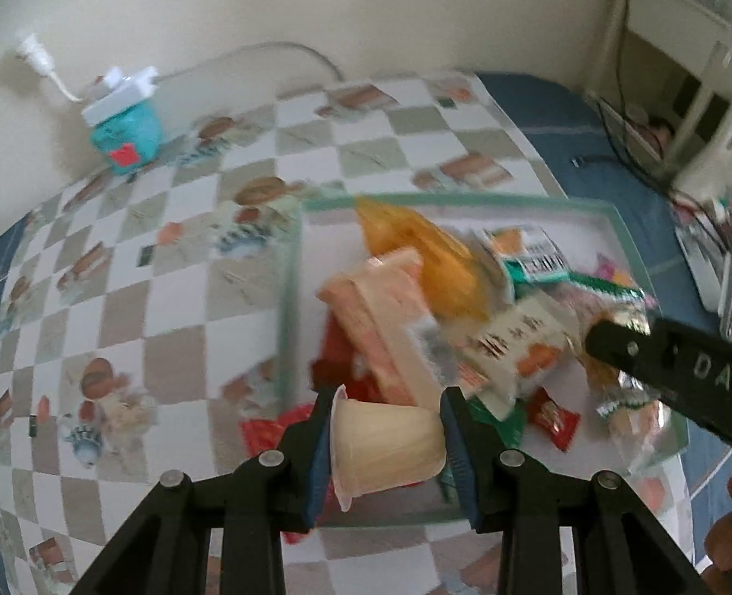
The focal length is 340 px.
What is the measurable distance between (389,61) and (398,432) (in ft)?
1.600

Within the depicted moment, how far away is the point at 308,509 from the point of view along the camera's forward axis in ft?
0.225

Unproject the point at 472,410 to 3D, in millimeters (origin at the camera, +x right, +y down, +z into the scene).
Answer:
(61, 65, 178)

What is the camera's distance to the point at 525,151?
1.056ft

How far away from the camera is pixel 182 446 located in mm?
202

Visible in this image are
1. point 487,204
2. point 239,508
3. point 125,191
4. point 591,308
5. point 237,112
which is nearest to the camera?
point 239,508

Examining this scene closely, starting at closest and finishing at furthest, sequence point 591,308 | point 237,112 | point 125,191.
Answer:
point 591,308 < point 125,191 < point 237,112

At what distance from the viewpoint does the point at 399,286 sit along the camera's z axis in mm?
175

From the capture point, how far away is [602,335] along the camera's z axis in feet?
0.408

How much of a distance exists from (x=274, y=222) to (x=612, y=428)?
0.316 m

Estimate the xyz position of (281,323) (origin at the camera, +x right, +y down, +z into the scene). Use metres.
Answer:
(-0.057, 0.017, 0.219)

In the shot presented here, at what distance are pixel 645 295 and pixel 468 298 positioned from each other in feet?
0.536

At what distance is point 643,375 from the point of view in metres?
0.092

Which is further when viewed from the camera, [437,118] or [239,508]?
[437,118]

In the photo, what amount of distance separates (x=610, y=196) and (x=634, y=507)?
1.206 ft

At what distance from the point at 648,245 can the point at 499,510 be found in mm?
353

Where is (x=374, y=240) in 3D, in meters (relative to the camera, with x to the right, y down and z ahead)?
(0.005, -0.038, 0.223)

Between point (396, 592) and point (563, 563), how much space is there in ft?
0.380

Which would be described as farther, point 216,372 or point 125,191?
point 125,191

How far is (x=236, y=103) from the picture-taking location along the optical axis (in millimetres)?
399

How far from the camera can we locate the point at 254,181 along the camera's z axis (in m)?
0.319

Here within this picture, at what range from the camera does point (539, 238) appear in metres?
0.232

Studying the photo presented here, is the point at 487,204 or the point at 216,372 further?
the point at 487,204
